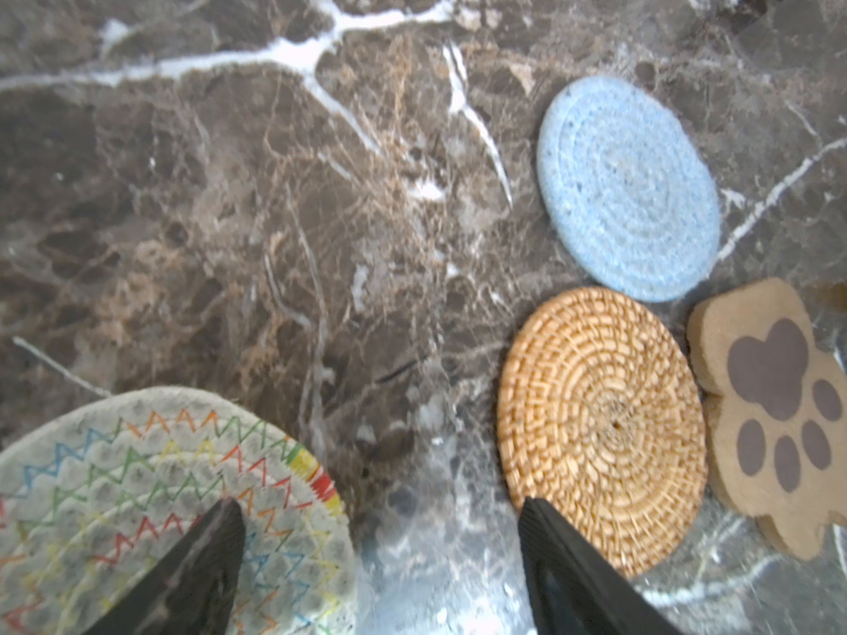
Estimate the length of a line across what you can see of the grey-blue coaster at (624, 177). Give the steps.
Physical span: about 10.5 cm
Edge pixels: (564, 89), (687, 290)
Span in the image = sqrt((687 - 564)^2 + (290 - 89)^2) = 236 px
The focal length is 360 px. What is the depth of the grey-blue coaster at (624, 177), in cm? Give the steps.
Depth = focal length * physical span / span in the image = 360 * 10.5 / 236 = 16.0 cm
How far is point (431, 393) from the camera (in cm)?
12.7
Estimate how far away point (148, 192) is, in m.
0.110
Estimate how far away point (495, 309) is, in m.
0.142
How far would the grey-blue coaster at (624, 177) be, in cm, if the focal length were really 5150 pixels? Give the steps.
Depth = focal length * physical span / span in the image = 5150 * 10.5 / 236 = 229.1 cm
